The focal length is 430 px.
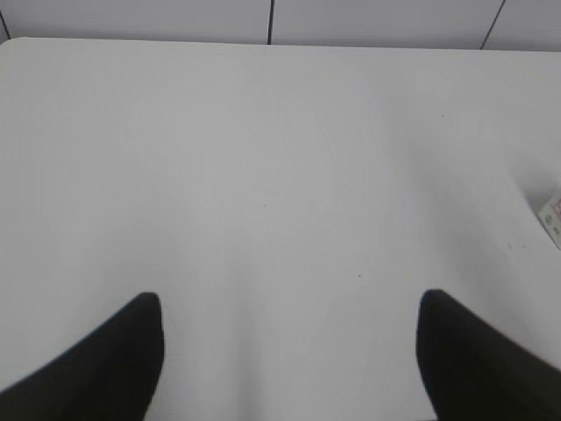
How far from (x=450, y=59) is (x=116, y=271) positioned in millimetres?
537

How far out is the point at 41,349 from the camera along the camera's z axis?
30.4 centimetres

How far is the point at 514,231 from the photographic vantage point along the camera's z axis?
0.414 meters

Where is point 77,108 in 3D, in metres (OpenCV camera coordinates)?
(-0.227, -0.099, 0.479)

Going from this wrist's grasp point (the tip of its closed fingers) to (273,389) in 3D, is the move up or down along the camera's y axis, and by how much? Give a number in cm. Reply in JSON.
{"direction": "down", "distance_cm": 10.0}

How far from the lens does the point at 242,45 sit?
59.8 centimetres

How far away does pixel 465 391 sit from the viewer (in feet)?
0.306

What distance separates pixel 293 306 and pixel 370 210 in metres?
0.131

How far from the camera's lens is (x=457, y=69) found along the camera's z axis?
0.608 metres

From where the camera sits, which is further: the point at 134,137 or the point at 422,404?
the point at 134,137

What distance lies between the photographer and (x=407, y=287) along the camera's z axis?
14.25 inches

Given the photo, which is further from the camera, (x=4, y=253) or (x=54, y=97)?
(x=54, y=97)

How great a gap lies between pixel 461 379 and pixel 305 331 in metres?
0.243

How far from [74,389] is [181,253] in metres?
0.295

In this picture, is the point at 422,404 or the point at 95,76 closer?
the point at 422,404

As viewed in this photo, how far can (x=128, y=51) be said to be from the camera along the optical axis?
0.564m

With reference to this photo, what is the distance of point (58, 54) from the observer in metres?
0.545

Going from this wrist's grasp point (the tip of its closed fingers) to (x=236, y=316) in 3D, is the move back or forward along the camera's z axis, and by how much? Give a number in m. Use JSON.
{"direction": "forward", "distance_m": 0.212}

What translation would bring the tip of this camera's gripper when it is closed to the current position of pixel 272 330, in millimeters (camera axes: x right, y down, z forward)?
(-10, 67, 207)

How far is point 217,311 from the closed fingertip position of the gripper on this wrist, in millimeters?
226

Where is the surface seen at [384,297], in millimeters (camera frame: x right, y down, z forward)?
(83, 81, 353)

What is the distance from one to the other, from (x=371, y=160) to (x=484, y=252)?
14.4 cm

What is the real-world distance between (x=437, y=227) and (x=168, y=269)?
248mm

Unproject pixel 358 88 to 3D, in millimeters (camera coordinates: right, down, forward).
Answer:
(97, -142, 555)

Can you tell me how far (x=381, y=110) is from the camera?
52.9 centimetres
